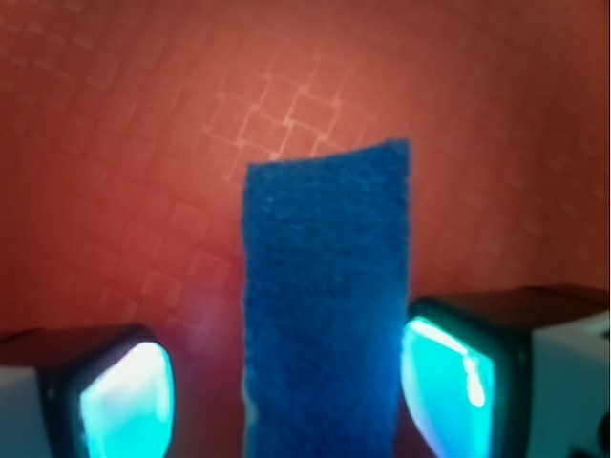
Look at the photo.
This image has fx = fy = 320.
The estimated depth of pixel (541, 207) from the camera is 7cm.
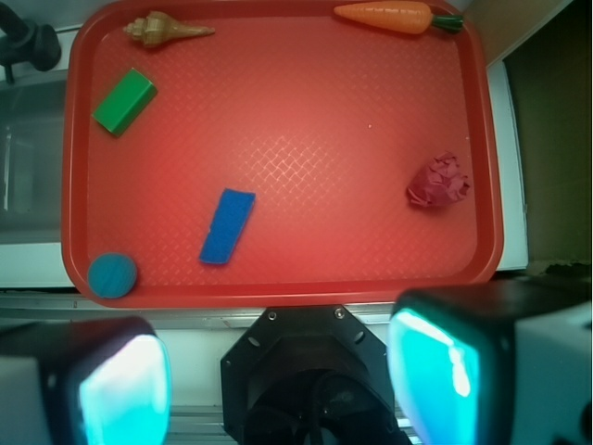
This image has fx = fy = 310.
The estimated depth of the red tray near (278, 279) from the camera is 28cm.
